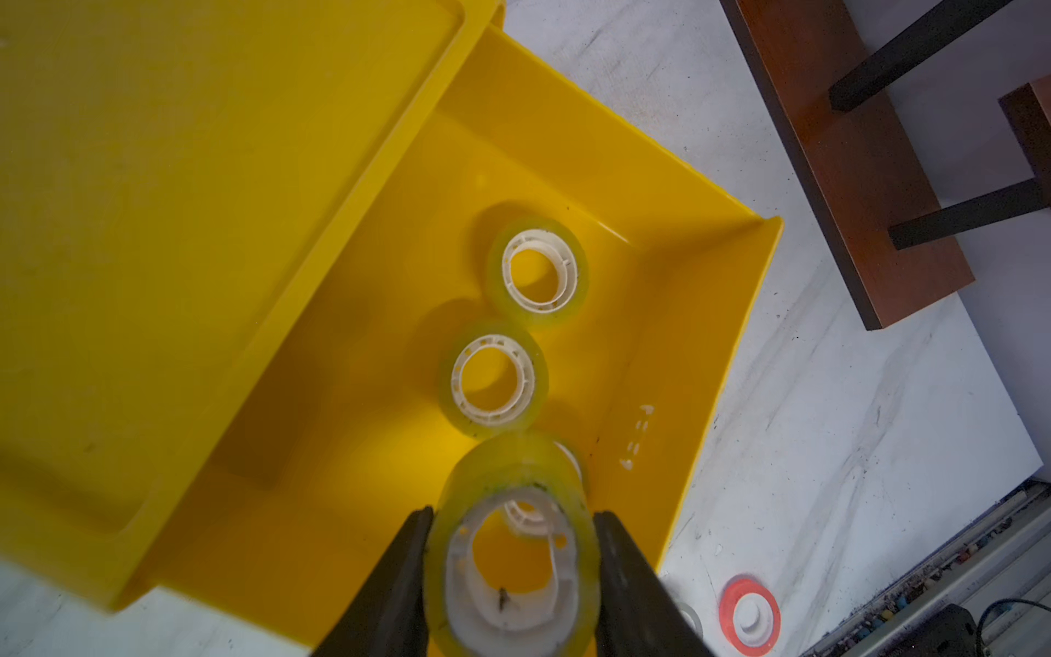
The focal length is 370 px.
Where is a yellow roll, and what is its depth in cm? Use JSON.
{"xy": [487, 617], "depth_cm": 7.9}
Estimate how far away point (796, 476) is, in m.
0.359
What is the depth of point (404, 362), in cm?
16.3
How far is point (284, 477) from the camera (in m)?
0.147
